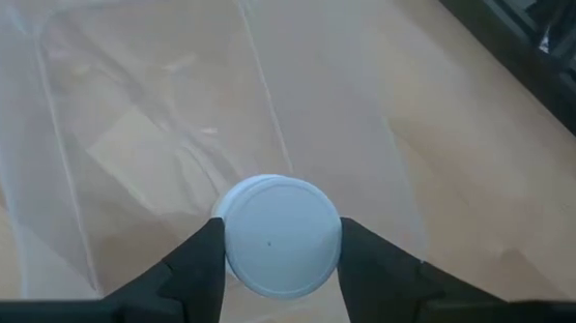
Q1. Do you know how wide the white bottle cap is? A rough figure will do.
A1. approximately 34 mm

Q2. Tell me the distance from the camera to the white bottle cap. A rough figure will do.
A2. approximately 97 mm

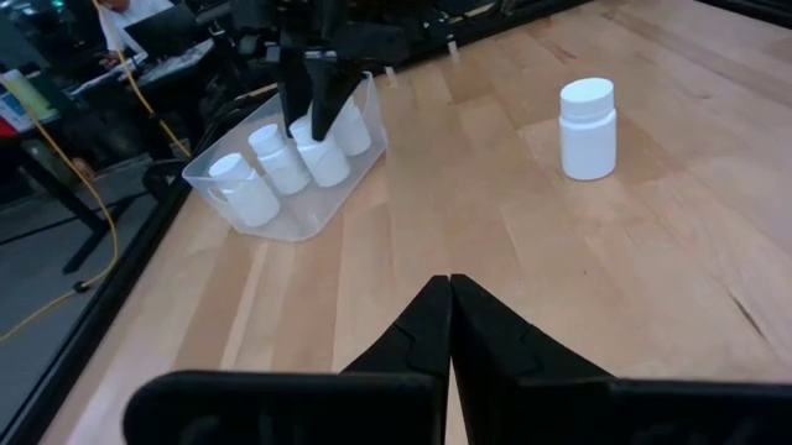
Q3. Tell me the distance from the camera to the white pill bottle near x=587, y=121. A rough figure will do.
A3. approximately 291 mm

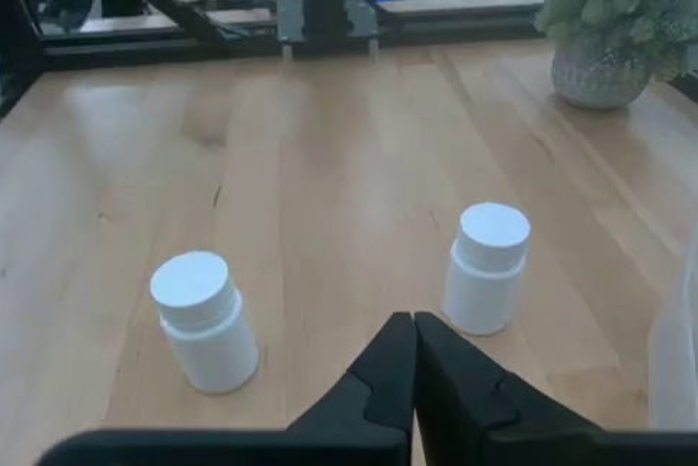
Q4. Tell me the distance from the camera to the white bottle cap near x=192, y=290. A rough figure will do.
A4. approximately 213 mm

